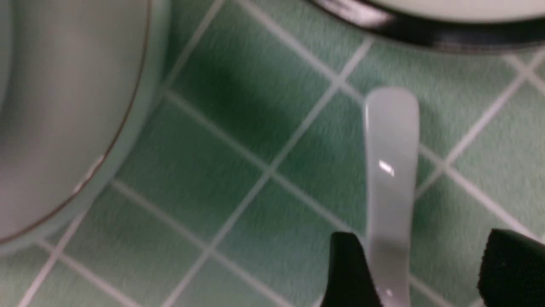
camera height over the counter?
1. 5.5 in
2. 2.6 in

1. 5.5 in

